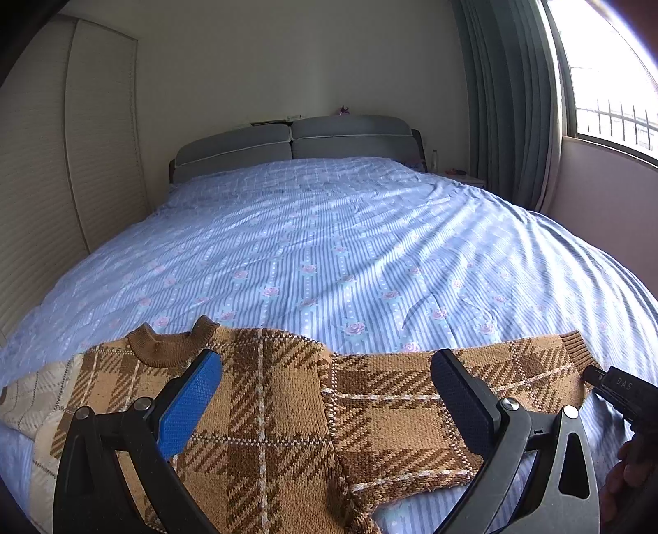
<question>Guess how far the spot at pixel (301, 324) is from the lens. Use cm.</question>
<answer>27.3 cm.</answer>
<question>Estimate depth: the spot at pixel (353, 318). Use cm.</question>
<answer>28.2 cm.</answer>
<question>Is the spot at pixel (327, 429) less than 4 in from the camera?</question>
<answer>Nope.</answer>
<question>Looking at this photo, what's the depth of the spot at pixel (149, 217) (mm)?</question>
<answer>1051 mm.</answer>
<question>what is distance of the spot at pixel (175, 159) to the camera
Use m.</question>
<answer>1.540 m.</answer>
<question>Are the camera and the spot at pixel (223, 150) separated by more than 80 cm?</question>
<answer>Yep.</answer>
